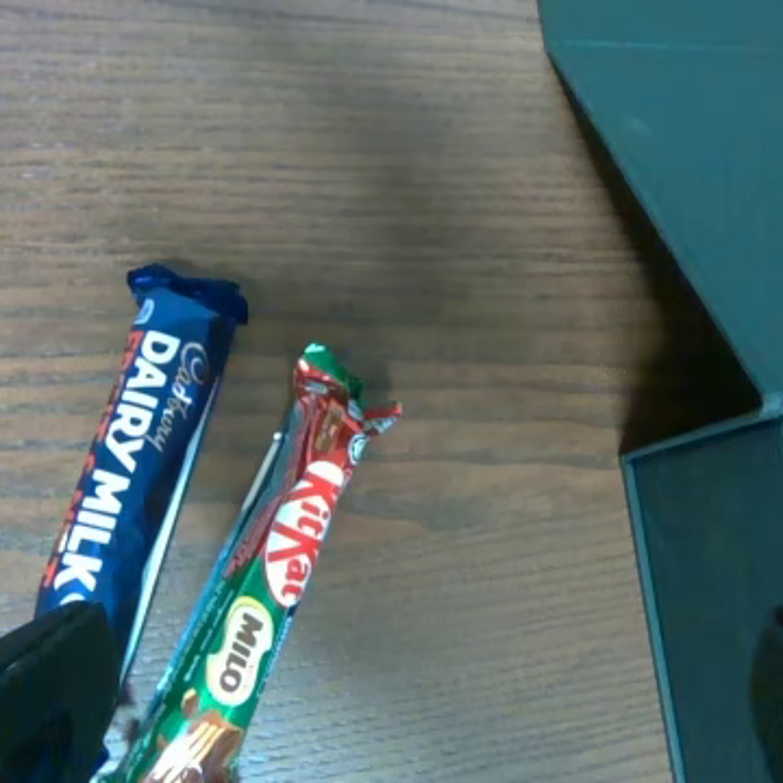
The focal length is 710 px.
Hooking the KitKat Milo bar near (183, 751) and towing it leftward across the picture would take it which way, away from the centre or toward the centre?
away from the centre

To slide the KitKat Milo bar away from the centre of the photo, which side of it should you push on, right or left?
right

